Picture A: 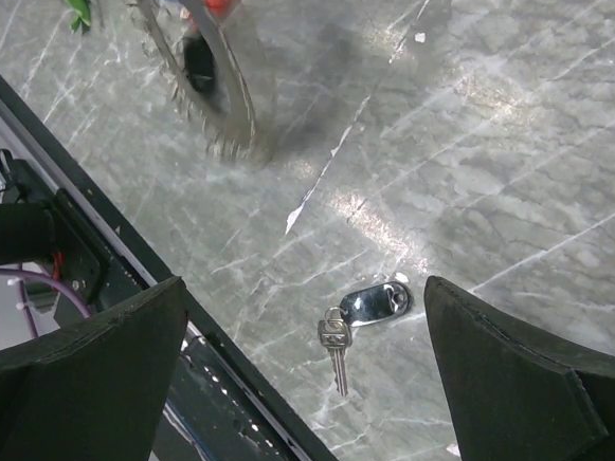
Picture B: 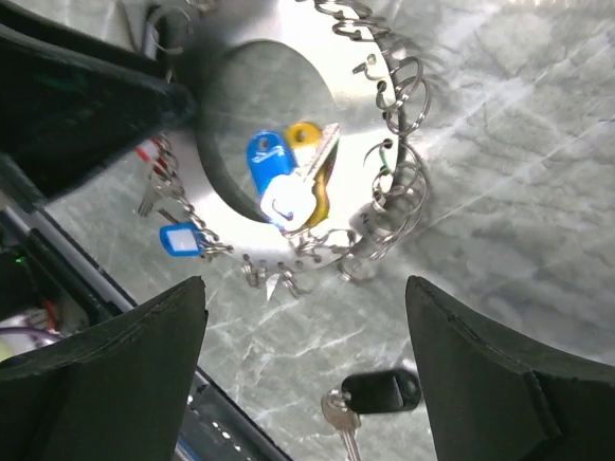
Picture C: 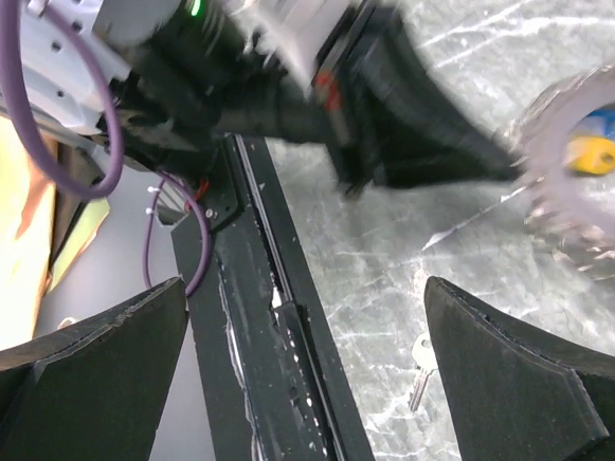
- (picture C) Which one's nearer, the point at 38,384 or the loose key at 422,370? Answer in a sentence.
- The point at 38,384 sits closer.
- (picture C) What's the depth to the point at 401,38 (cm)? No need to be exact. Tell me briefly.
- 21 cm, roughly.
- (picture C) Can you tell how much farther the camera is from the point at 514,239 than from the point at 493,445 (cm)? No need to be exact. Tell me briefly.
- Estimated 19 cm.
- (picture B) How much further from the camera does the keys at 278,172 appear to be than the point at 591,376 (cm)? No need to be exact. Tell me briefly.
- Roughly 14 cm.
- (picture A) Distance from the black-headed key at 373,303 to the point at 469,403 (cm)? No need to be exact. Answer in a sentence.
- The distance is about 16 cm.
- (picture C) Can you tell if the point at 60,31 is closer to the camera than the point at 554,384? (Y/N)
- N
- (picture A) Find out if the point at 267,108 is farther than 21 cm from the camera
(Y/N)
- Y
